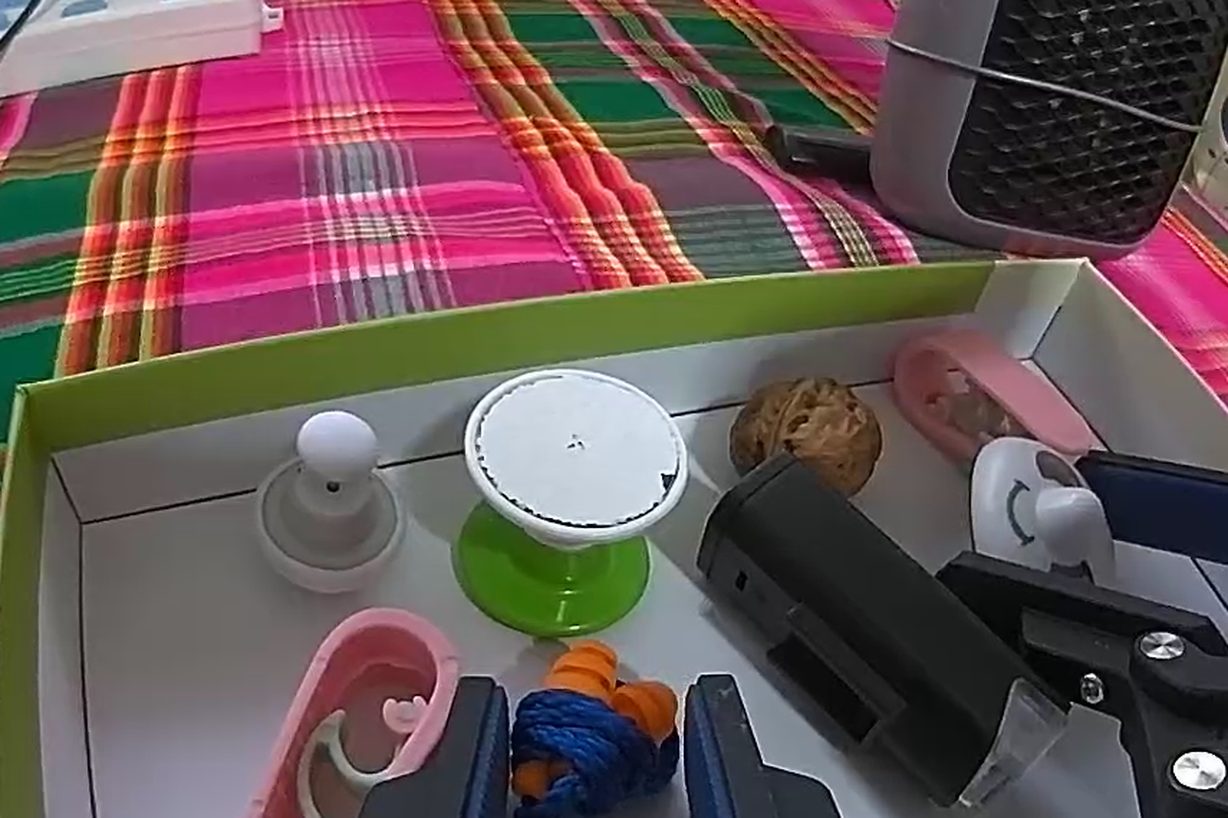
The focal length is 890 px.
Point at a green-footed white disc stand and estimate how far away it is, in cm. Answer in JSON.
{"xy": [573, 502], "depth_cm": 12.5}
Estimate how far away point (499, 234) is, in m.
0.223
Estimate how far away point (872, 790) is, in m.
0.134
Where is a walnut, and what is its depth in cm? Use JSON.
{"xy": [806, 434], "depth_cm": 15.5}
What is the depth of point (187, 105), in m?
0.257
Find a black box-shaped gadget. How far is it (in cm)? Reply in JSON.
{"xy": [866, 636], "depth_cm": 12.7}
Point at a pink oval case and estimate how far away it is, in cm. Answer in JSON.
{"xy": [345, 736], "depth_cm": 11.4}
